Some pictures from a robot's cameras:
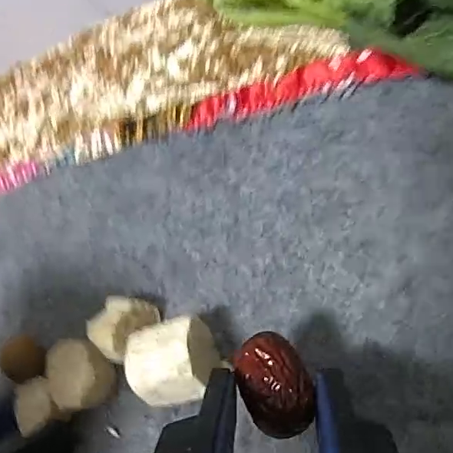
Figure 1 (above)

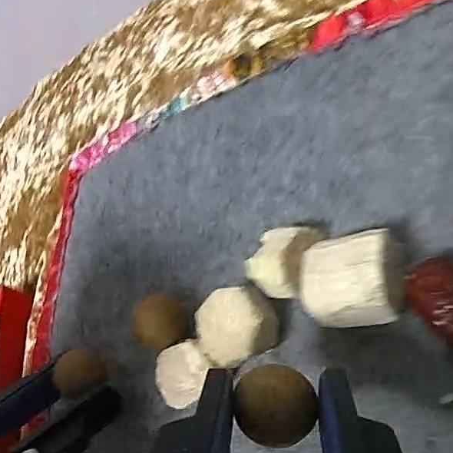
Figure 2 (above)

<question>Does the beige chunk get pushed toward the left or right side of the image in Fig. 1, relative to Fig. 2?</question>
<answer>Left.</answer>
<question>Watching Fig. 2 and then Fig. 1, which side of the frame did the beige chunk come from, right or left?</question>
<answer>Right.</answer>
